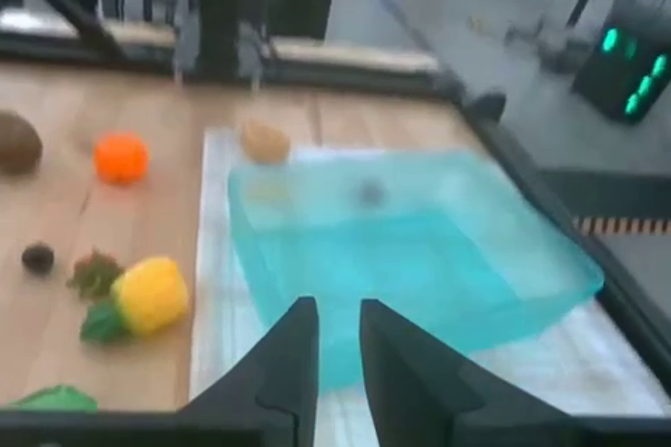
Pushing the cloth at pixel (577, 366) from its right side in the image, would it travel toward the middle or the edge of the photo?
A) the edge
B) the middle
Answer:
B
Someone directly in front of the camera, looking back at it, wants to face the cloth at pixel (577, 366). Should they turn right or left?
A) right
B) left
Answer:
B
